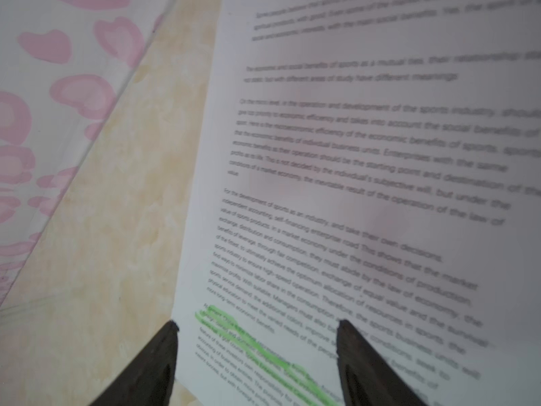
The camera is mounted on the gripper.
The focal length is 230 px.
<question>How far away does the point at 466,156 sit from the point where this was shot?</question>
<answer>0.100m</answer>
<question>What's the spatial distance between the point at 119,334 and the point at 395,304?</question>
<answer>0.266m</answer>
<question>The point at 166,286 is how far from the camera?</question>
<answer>0.194m</answer>
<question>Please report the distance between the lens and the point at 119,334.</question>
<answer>0.232m</answer>
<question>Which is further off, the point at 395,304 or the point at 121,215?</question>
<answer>the point at 121,215</answer>
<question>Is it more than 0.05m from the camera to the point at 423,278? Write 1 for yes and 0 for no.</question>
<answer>1</answer>
